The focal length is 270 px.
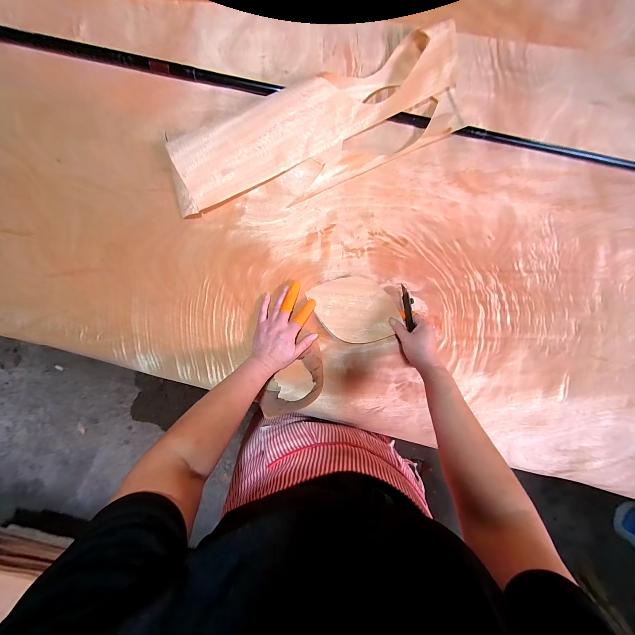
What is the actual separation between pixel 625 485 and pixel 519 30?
0.95 meters

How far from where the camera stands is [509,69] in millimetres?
502

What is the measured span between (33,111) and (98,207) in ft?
0.54

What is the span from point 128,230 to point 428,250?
546 mm

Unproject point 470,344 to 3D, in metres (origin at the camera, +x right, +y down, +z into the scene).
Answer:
(0.302, 0.052, 0.531)

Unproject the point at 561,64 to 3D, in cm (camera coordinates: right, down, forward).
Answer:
(47.3, -48.9, 52.1)

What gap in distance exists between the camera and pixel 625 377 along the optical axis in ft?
1.82

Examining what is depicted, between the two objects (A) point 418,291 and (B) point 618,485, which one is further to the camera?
(B) point 618,485

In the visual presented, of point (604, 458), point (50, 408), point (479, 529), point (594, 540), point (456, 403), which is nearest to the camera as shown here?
point (479, 529)

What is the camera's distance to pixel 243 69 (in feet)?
1.52

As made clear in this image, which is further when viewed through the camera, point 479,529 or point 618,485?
point 618,485

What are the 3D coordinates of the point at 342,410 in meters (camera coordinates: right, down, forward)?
(0.050, 0.186, 0.536)

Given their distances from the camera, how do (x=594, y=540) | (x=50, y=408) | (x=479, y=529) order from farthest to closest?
(x=594, y=540)
(x=50, y=408)
(x=479, y=529)

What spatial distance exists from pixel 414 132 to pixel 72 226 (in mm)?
625

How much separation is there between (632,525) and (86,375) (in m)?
2.58

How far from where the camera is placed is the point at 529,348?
1.766 ft

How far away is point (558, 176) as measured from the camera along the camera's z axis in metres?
0.53

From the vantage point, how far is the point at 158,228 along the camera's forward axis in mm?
474

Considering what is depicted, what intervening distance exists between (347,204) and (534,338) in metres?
0.46

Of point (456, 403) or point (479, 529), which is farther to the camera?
point (456, 403)

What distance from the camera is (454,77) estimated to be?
1.578 ft

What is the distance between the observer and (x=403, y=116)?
489mm

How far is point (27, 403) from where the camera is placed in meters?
1.15
